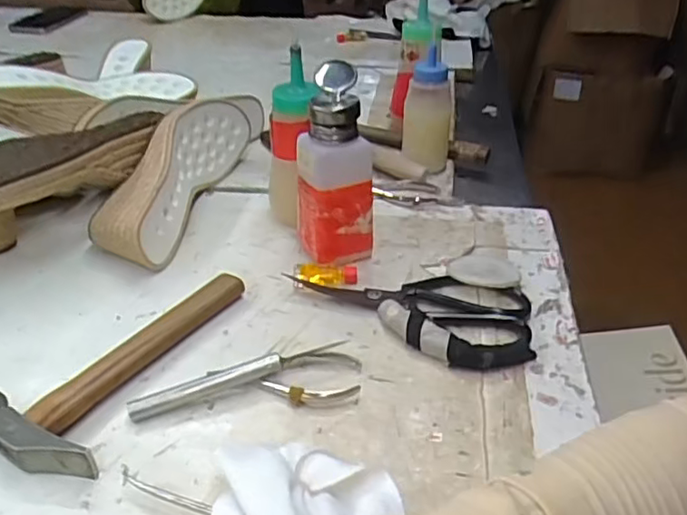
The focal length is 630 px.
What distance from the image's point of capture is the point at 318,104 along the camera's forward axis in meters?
0.481

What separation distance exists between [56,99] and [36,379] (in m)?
0.341

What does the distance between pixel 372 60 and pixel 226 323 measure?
0.659m

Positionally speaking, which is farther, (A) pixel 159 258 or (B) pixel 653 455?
(A) pixel 159 258

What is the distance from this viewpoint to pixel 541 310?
487mm

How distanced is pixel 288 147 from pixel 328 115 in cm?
7.6

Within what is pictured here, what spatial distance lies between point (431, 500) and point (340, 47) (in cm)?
90.8

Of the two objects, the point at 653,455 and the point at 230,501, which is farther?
the point at 230,501

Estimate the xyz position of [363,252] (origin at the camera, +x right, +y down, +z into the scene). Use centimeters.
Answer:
(1.7, -0.4, 53.8)

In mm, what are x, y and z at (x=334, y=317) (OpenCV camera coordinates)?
(-7, 47, 483)

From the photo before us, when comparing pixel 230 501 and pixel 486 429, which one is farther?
pixel 486 429

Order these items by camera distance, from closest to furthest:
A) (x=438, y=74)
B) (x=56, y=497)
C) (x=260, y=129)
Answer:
1. (x=56, y=497)
2. (x=438, y=74)
3. (x=260, y=129)

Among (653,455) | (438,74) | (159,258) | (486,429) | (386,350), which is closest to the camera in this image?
(653,455)

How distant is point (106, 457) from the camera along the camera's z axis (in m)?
0.375

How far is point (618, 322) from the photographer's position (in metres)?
2.081

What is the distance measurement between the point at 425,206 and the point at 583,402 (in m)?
0.264

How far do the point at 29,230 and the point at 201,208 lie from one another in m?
0.161

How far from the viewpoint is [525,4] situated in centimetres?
235.2

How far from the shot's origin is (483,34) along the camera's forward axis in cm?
112.4

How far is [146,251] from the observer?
516 mm

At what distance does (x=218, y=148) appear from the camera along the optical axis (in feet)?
2.172

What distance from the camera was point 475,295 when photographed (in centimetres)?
49.6

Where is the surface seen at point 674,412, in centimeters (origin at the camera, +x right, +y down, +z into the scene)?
(16.9, 7.9, 31.9)
